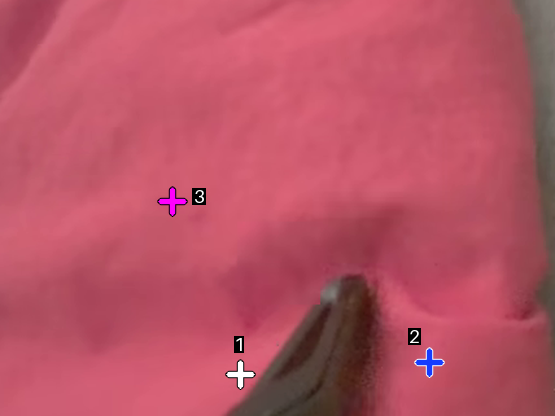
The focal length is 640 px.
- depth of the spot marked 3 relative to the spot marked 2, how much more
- 3 cm
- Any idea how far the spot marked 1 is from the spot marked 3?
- 3 cm
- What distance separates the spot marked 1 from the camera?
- 11 cm
